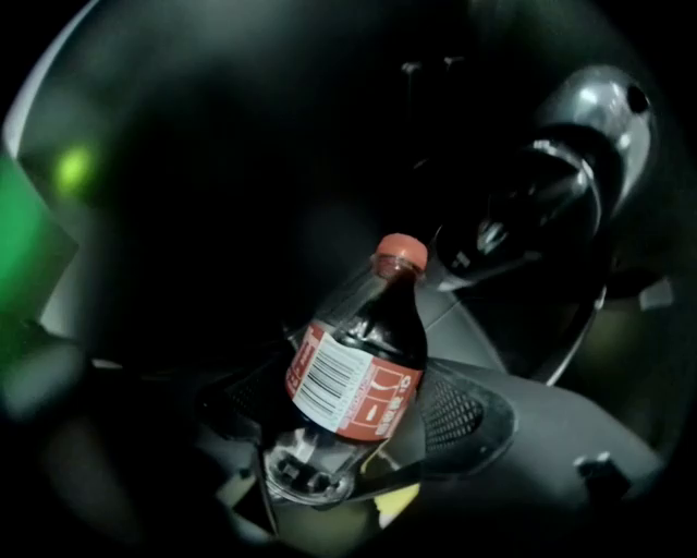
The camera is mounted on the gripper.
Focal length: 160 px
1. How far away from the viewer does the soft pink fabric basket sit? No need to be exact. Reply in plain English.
I can't tell, because I don't see any soft pink fabric basket.
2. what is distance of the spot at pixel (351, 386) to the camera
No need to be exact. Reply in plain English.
Looking through the camera, the spot at pixel (351, 386) is about 5 cm away.
